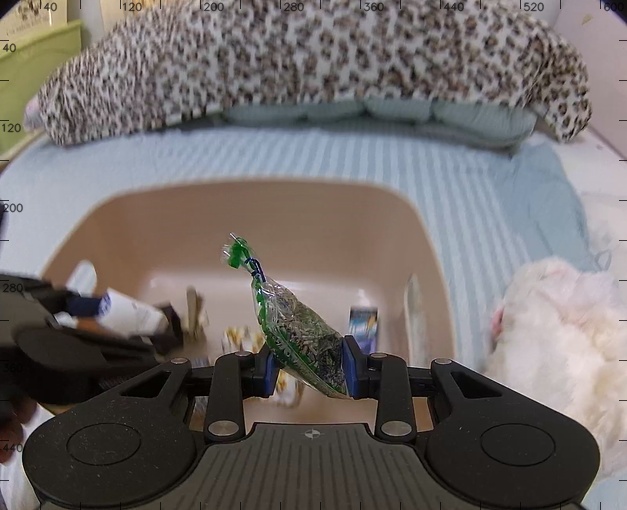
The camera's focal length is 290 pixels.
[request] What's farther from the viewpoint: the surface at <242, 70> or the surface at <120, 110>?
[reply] The surface at <120, 110>.
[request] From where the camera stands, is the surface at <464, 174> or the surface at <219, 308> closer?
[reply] The surface at <219, 308>.
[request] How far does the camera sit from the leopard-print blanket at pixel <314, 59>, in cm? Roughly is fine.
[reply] 41 centimeters.
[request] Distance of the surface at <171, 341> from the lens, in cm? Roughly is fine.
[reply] 19 centimeters.
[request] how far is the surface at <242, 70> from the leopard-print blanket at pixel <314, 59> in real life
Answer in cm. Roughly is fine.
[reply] 13 centimeters.
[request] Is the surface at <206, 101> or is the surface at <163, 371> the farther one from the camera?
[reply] The surface at <206, 101>.
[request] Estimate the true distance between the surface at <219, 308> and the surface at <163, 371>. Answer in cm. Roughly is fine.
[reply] 20 centimeters.
